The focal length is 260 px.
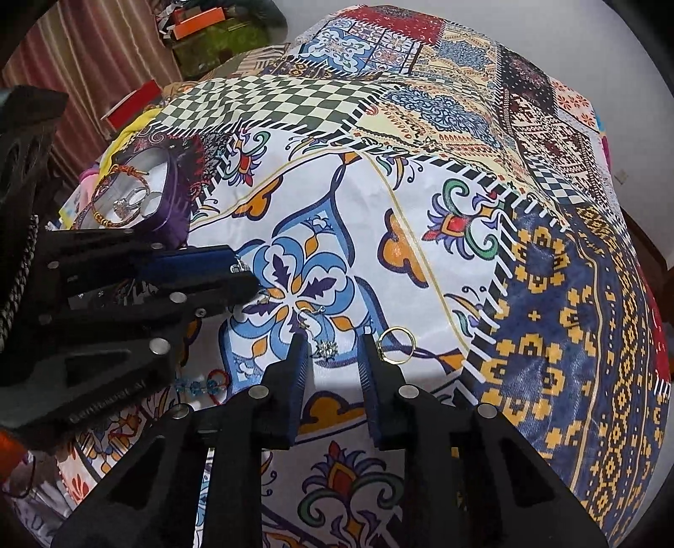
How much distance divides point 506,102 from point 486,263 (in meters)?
0.432

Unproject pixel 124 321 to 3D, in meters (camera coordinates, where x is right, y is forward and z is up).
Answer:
(-0.076, 0.074, -0.016)

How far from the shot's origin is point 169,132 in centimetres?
21.2

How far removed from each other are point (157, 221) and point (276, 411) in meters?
0.130

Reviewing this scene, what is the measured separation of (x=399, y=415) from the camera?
0.071 meters

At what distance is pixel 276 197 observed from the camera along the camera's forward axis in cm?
14.7

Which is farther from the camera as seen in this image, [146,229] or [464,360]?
[146,229]

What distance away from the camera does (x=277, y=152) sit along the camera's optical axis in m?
0.150

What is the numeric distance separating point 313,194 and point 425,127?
10.3 centimetres

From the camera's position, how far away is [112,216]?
0.145 meters

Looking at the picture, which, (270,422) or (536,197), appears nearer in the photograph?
(270,422)

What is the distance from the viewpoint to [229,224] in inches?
6.16

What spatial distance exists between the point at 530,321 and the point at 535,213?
70 mm

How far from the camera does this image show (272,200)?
5.81 inches

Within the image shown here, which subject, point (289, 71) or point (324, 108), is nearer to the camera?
point (324, 108)

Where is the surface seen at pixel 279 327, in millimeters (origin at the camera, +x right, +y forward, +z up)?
(-25, 131, -25)

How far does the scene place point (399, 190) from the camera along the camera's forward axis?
0.428 feet
